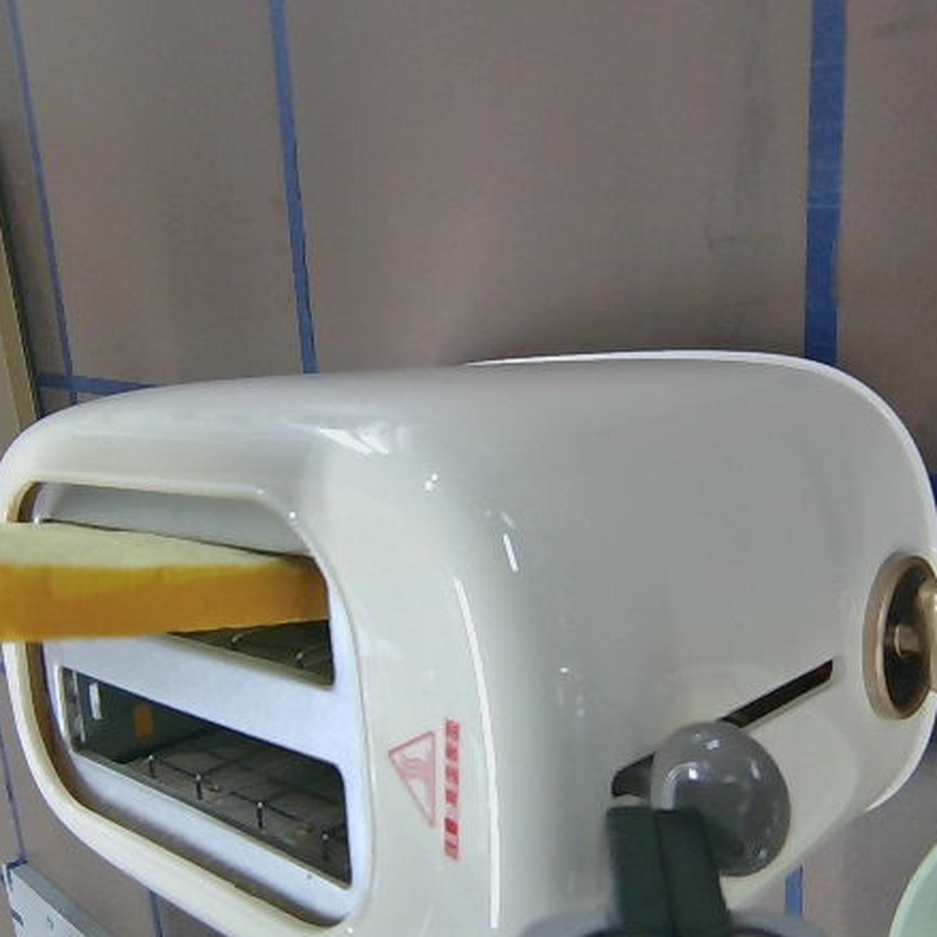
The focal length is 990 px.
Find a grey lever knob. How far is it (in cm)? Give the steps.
Pixel: (718, 788)
Opposite edges: (666, 737), (781, 848)
Size in pixels = √((781 - 666)² + (848 - 737)²) = 160 px
Physical size ≈ 2.4 cm
Distance from the camera = focal length × physical size / size in pixels = 990 × 2.4 / 160 = 14.8 cm
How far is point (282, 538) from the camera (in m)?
0.196
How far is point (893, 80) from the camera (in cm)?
25.5
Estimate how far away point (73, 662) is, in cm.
26.6
